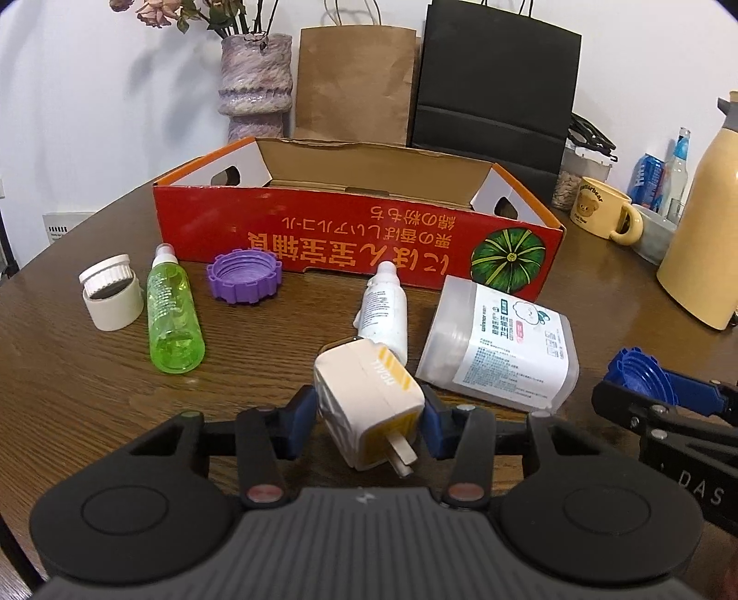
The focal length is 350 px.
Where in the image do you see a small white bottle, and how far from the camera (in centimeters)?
(383, 314), 19.0 centimeters

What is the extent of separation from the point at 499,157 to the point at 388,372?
48.6 cm

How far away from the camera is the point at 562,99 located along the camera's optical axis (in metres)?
0.407

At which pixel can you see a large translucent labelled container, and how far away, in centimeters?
(503, 342), 15.7 centimeters

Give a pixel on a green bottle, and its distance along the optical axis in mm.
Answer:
[173, 314], 169 mm

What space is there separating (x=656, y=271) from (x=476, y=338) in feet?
1.491

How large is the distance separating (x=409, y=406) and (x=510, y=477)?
73mm

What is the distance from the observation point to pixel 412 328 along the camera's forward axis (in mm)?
226

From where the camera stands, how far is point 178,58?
1.677 ft

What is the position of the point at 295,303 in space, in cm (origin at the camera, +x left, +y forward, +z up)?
(5.0, 23.7, 0.3)

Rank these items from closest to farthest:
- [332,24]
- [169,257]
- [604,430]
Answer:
[604,430] → [169,257] → [332,24]

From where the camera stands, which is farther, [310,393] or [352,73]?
[352,73]

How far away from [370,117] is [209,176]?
1.054 ft

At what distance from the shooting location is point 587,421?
6.74 inches

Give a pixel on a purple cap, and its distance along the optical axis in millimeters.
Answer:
[245, 277], 229 millimeters

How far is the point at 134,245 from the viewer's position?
0.290 meters

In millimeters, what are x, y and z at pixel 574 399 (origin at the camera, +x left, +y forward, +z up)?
(-132, 185, -58)

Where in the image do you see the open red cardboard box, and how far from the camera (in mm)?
(360, 240), 244 mm

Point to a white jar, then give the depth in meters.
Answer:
(111, 296), 0.185 meters

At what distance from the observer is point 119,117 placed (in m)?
0.588

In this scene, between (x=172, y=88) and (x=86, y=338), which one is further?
(x=172, y=88)

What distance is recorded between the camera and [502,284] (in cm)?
25.4

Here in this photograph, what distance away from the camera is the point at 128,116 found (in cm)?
58.7
